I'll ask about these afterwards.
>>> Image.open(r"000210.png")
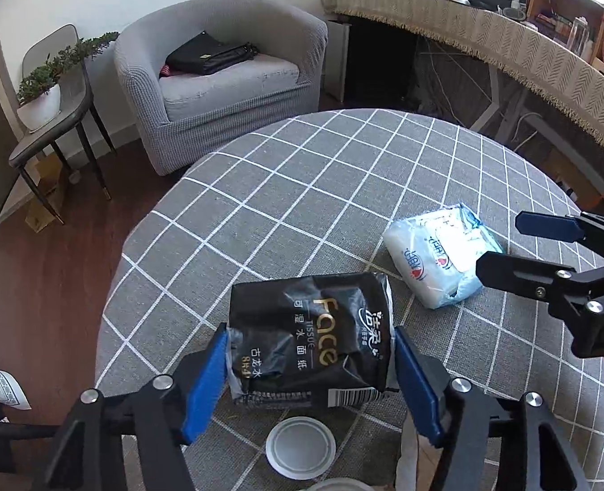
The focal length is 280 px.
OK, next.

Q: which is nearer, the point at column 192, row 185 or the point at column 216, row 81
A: point at column 192, row 185
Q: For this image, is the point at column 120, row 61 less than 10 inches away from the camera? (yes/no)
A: no
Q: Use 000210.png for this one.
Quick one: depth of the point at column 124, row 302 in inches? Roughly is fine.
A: 6
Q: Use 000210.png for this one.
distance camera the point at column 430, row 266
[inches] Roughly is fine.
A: 5
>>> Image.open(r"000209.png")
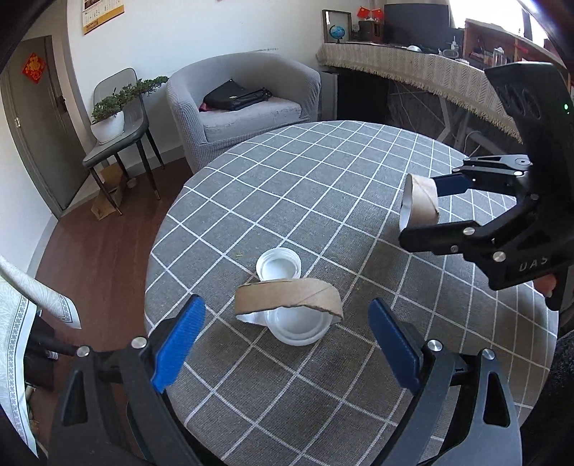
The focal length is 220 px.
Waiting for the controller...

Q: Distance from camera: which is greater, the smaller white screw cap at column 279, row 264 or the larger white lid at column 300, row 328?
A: smaller white screw cap
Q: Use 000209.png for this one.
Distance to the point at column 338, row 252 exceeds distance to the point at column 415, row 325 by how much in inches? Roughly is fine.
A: 2
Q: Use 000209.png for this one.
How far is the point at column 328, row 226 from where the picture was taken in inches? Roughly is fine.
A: 7
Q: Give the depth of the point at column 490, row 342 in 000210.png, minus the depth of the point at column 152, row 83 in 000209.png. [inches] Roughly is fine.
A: -28
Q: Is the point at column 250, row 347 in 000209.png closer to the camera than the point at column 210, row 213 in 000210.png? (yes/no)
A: yes
